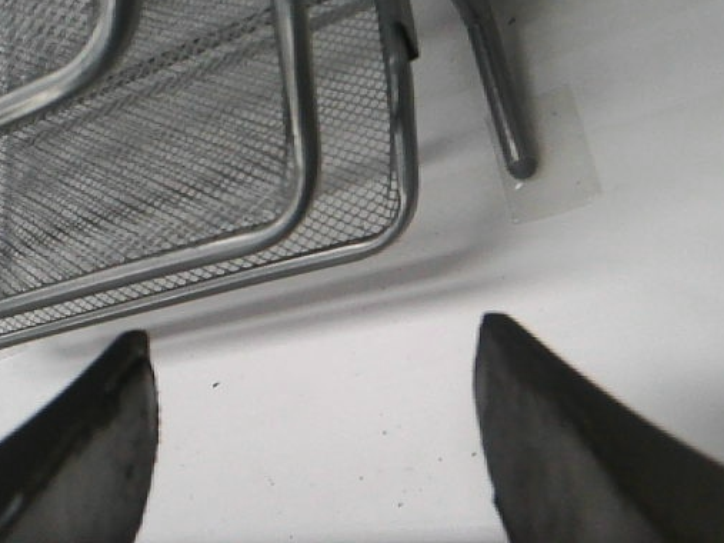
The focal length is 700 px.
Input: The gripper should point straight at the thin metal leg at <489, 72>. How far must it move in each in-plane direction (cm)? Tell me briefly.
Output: Move 6.1 cm to the right and 2.0 cm up.
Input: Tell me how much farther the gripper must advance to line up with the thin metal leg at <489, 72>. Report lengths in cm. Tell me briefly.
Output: Roughly 15.1 cm ahead of the tips.
